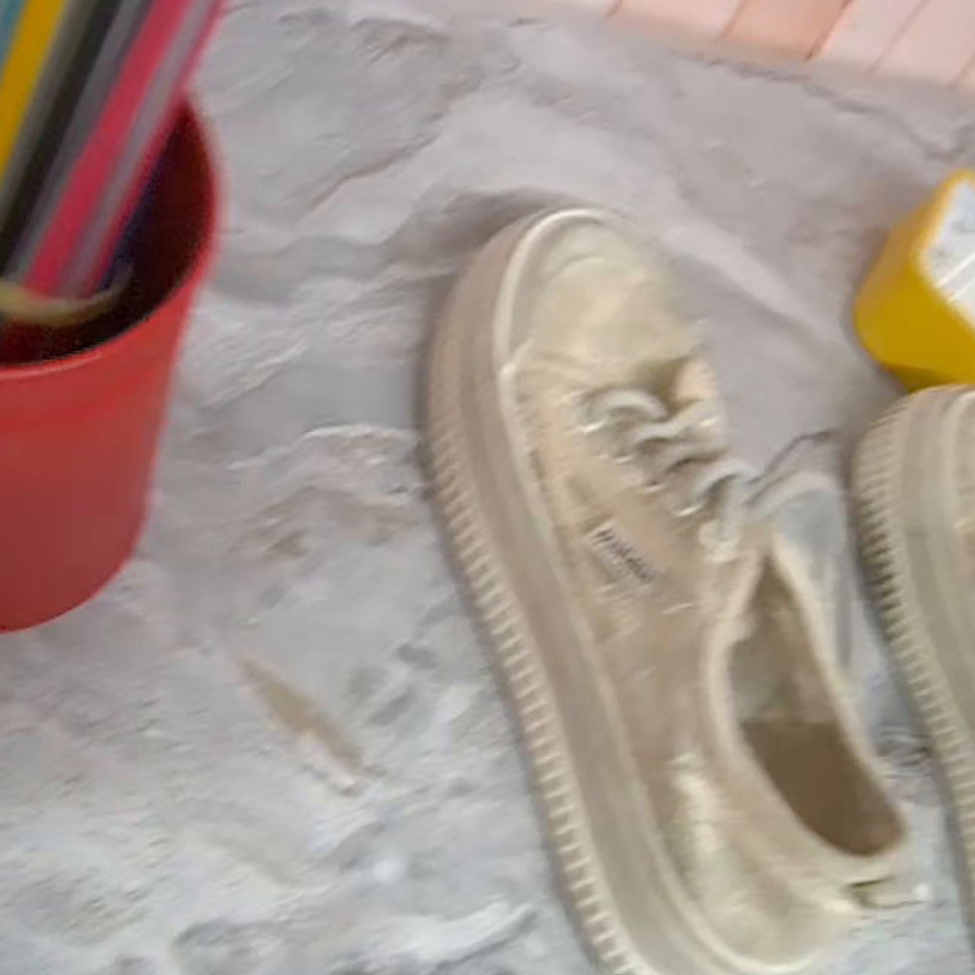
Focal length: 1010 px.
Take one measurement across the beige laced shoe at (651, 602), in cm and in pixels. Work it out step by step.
Actual span ~ 9.1 cm
Edges: (496, 660), (787, 553)
Span in pixels = sqrt((787 - 496)**2 + (660 - 553)**2) = 310 px
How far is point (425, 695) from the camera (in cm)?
30.6
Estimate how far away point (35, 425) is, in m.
0.183
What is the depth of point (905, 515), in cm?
38.0
